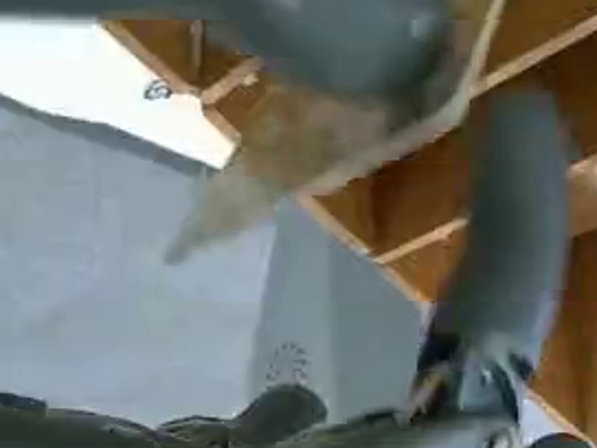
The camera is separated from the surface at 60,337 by 2.7 m.
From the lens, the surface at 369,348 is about 1.4 m away.
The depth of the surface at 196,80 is 0.2 m.
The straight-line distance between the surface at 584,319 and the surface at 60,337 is 2.6 m.
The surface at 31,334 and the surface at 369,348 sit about 1.5 m from each other.
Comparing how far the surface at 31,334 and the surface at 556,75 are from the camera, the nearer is the surface at 556,75.
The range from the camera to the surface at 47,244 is 2.2 m.
